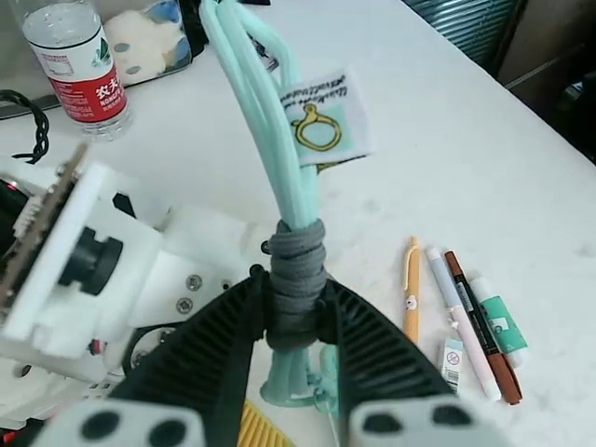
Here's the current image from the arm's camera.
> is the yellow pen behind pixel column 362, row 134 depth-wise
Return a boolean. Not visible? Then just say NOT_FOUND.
true
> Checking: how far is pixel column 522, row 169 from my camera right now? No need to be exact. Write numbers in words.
four hundred seventy-eight millimetres
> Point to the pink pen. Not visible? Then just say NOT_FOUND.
column 454, row 312
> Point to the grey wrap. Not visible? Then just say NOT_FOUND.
column 297, row 271
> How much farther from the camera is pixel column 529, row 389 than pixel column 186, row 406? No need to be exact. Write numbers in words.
two hundred eighty-one millimetres
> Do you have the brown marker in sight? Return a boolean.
true
